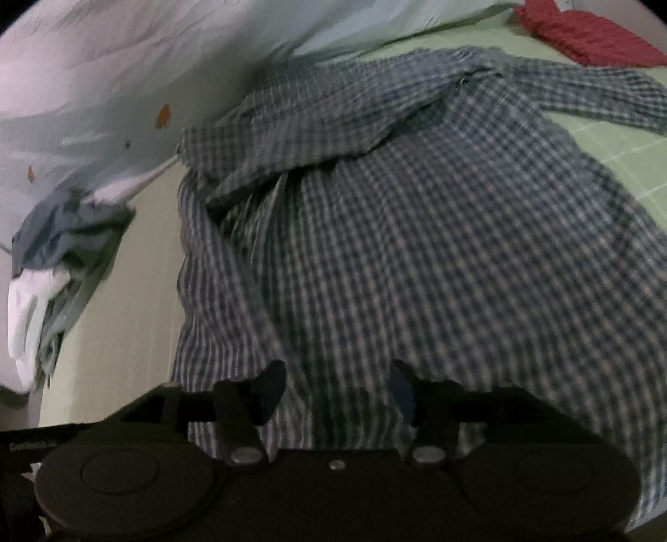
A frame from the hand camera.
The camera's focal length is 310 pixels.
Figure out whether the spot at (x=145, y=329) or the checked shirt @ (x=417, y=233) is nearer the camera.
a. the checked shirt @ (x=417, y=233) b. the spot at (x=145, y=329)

a. the checked shirt @ (x=417, y=233)

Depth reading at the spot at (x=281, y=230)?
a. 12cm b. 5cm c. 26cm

c. 26cm

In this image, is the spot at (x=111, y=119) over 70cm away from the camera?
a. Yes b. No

b. No

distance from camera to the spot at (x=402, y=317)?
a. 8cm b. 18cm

b. 18cm

